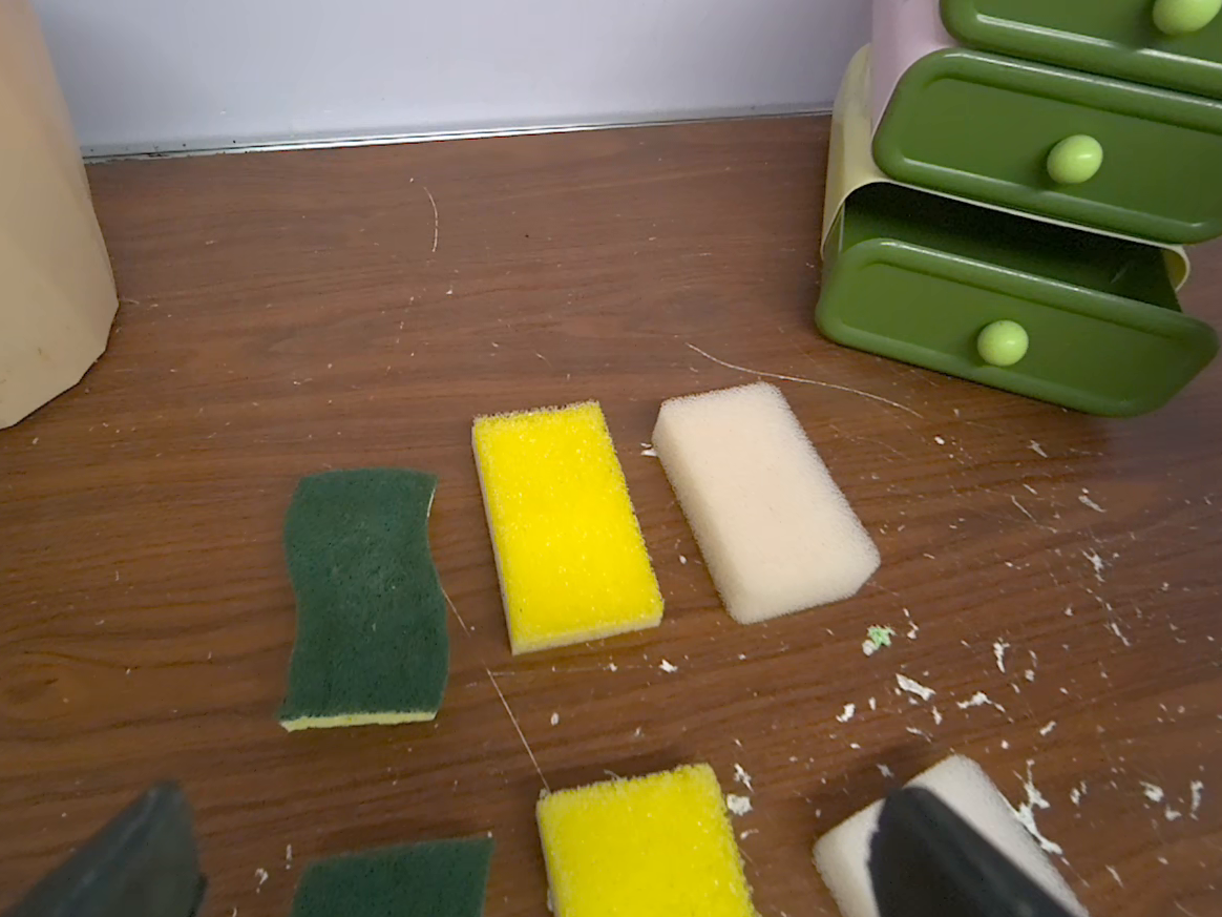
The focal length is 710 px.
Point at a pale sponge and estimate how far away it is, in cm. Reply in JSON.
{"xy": [791, 555], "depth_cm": 33.2}
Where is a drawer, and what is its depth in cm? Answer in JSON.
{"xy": [938, 270], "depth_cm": 39.6}
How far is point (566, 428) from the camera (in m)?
0.369
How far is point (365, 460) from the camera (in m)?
0.375
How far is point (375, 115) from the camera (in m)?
0.566
